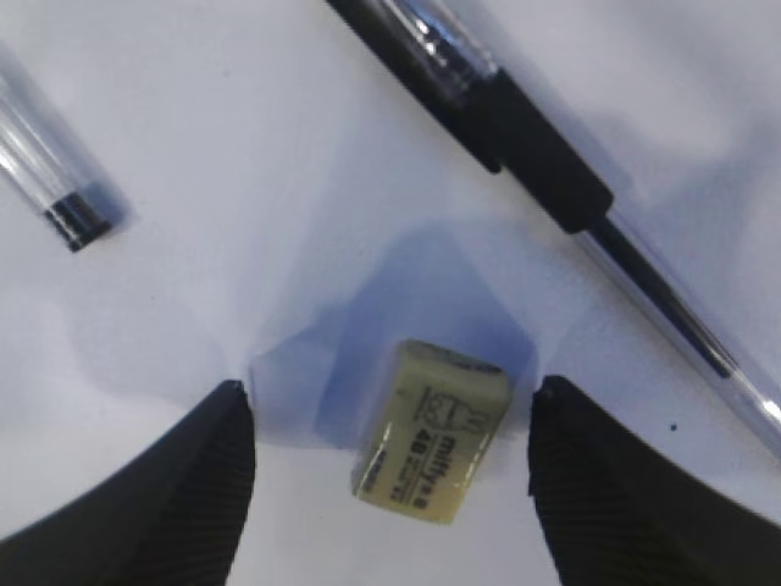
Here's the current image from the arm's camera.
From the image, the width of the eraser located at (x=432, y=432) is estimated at 0.8 inches.
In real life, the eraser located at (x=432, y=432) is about 1.3 inches long.
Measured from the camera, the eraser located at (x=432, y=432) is 4.5 inches away.
